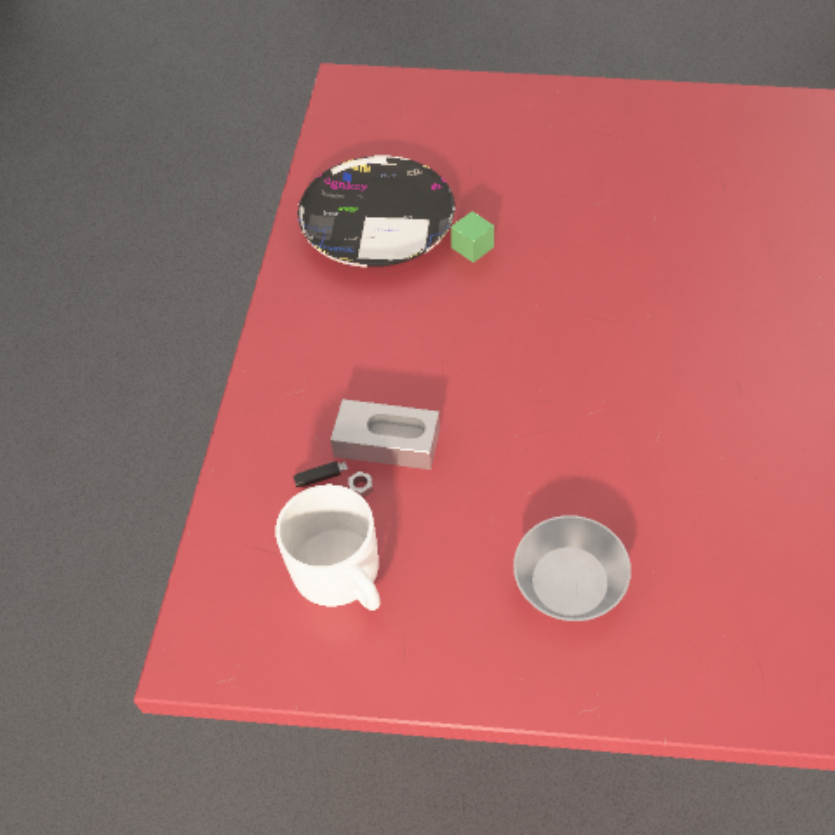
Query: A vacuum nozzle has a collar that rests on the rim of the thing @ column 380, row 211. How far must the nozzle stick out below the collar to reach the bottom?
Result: 0.6 in
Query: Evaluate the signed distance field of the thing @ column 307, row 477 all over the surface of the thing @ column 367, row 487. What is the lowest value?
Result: 0.5 in
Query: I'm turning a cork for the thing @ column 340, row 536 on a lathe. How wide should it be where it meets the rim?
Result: 2.7 in
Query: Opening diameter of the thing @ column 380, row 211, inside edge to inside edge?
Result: 6.3 in
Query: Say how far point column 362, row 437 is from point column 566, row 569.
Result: 8.2 in
